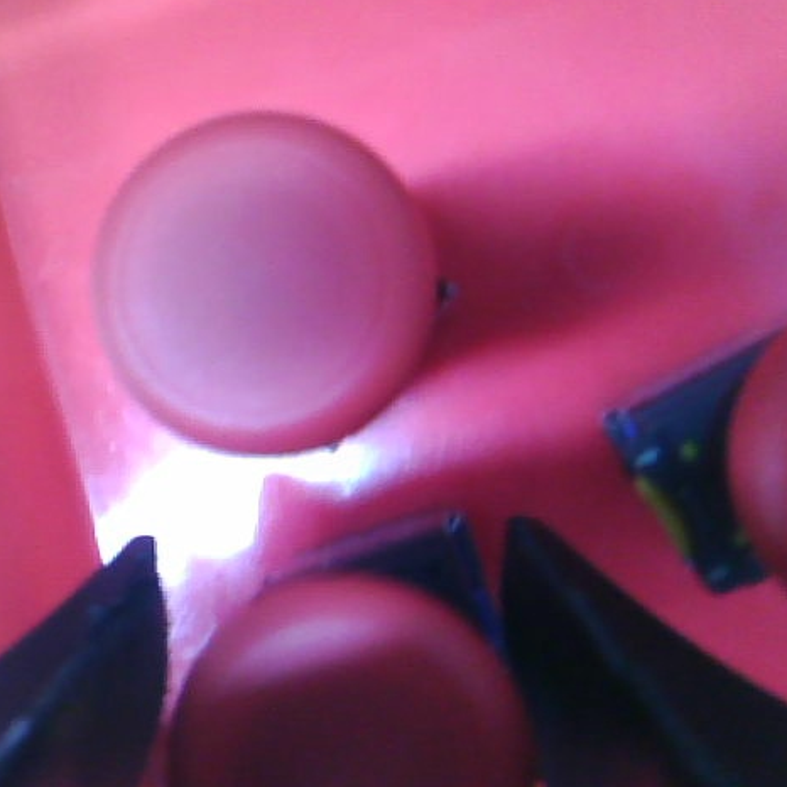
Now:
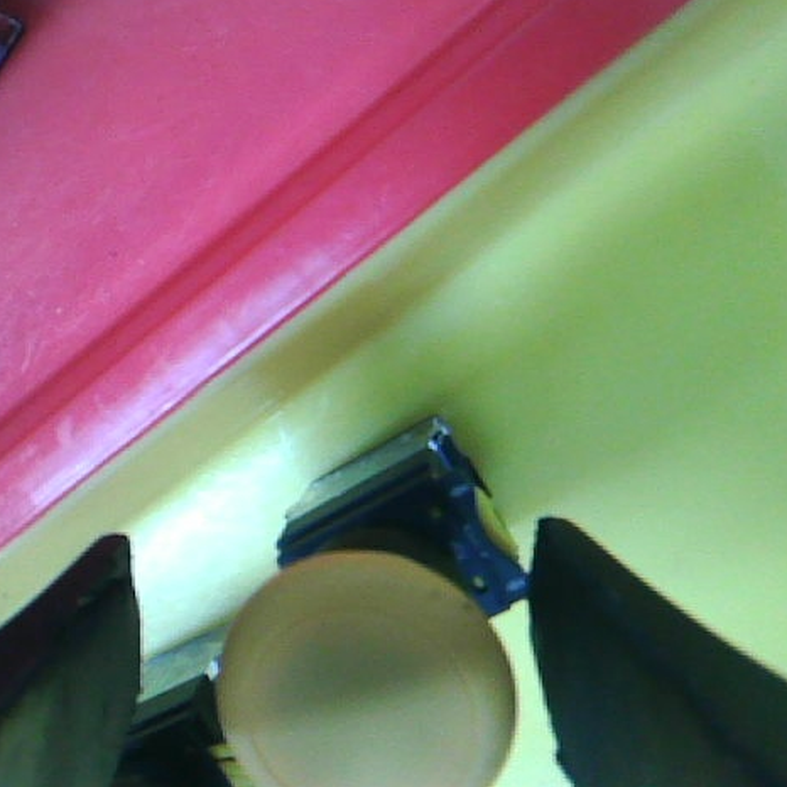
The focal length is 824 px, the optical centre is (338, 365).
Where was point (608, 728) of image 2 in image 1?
on the gripper
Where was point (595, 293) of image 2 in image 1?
out of view
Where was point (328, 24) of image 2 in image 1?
out of view
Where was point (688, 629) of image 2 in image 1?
on the gripper
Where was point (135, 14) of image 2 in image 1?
out of view
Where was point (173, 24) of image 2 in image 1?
out of view
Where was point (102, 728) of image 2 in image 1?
on the gripper
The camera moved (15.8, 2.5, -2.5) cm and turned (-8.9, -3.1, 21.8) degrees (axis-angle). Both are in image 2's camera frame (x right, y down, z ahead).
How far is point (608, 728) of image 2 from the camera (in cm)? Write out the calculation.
In image 1: it moves with the camera, so can't triangulate
Depth ≈ 8.9 cm
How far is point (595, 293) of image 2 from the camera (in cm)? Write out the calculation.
In image 1: out of view, so can't triangulate
Depth ≈ 15.6 cm
